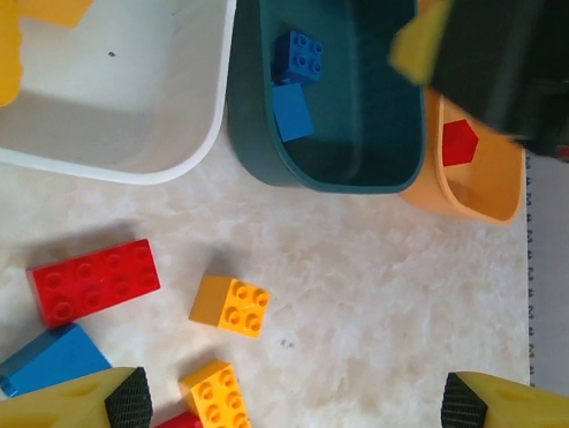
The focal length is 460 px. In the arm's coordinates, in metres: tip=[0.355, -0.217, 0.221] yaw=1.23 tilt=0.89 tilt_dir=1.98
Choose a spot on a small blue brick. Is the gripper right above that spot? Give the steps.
Small blue brick: pixel (61, 355)
Going straight down, the gripper lands at: (51, 320)
Offset right in the image ≈ 0.003 m
Offset up in the image ≈ -0.016 m
Image right, in the arm's axes = (cos(yaw), sin(yaw)) = (cos(1.23), sin(1.23)) = (0.334, 0.942)
Image up, in the arm's axes = (-sin(yaw), cos(yaw)) = (-0.942, 0.334)
Move = offset right * image right + offset up * image up = 0.003 * (0.334, 0.942) + (-0.016) * (-0.942, 0.334) = (0.016, -0.003) m
Target = tip + move = (0.355, -0.217) + (0.016, -0.003) = (0.371, -0.220) m
Distance to move = sqrt(0.016^2 + (-0.003)^2) = 0.016 m
Lined up (within 0.02 m)? 0.016 < 0.02, so yes
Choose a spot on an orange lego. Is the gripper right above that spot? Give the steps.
Orange lego: pixel (212, 392)
Going straight down, the gripper lands at: (51, 320)
Offset right in the image ≈ 0.095 m
Offset up in the image ≈ -0.050 m
Image right, in the arm's axes = (cos(yaw), sin(yaw)) = (cos(1.23), sin(1.23)) = (0.334, 0.942)
Image up, in the arm's axes = (-sin(yaw), cos(yaw)) = (-0.942, 0.334)
Move = offset right * image right + offset up * image up = 0.095 * (0.334, 0.942) + (-0.050) * (-0.942, 0.334) = (0.079, 0.073) m
Target = tip + move = (0.355, -0.217) + (0.079, 0.073) = (0.434, -0.144) m
Distance to move = sqrt(0.079^2 + 0.073^2) = 0.108 m
Lined up (within 0.02 m)? 0.108 >= 0.02, so no
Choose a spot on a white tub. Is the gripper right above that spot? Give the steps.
White tub: pixel (120, 102)
Going straight down, the gripper lands at: (51, 320)
Offset right in the image ≈ 0.034 m
Offset up in the image ≈ 0.130 m
Image right, in the arm's axes = (cos(yaw), sin(yaw)) = (cos(1.23), sin(1.23)) = (0.334, 0.942)
Image up, in the arm's axes = (-sin(yaw), cos(yaw)) = (-0.942, 0.334)
Move = offset right * image right + offset up * image up = 0.034 * (0.334, 0.942) + 0.130 * (-0.942, 0.334) = (-0.111, 0.075) m
Target = tip + move = (0.355, -0.217) + (-0.111, 0.075) = (0.244, -0.142) m
Distance to move = sqrt((-0.111)^2 + 0.075^2) = 0.134 m
Lined up (within 0.02 m)? 0.134 >= 0.02, so no
